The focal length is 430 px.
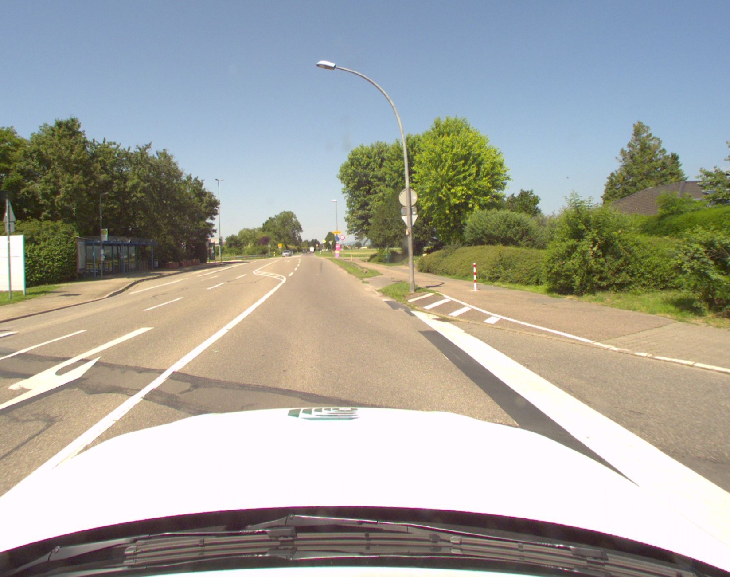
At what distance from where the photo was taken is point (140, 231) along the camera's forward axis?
34862mm

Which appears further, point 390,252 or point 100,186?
point 390,252

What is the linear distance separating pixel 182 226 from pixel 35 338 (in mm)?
44166

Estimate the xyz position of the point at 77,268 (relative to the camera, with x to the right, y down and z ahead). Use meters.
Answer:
(-16.38, -1.06, 22.81)

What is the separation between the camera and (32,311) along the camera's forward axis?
38.1ft

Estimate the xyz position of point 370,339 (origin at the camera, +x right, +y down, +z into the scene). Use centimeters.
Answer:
(6, 83, 734)

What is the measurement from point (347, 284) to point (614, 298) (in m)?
9.50

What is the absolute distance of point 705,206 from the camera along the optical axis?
21.0 metres

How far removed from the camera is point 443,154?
36932 mm

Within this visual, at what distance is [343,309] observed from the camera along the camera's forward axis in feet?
36.0

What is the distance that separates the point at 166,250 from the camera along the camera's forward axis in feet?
137

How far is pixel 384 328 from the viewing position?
330 inches

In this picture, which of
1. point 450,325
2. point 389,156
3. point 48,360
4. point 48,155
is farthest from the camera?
point 389,156

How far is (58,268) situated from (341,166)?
3479cm

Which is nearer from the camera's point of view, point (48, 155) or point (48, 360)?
point (48, 360)

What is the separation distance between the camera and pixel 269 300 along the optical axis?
41.5 ft

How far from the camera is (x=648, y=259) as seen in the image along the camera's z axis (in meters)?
12.3

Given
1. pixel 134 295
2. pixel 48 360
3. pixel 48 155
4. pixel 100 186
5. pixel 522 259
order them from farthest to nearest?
1. pixel 100 186
2. pixel 48 155
3. pixel 522 259
4. pixel 134 295
5. pixel 48 360

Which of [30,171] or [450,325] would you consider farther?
[30,171]

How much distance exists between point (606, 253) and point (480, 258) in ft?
26.5

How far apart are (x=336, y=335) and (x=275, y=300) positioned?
5451 mm

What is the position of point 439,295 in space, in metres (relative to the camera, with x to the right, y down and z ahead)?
(2.20, 0.18, 13.48)

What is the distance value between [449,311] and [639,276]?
5656mm
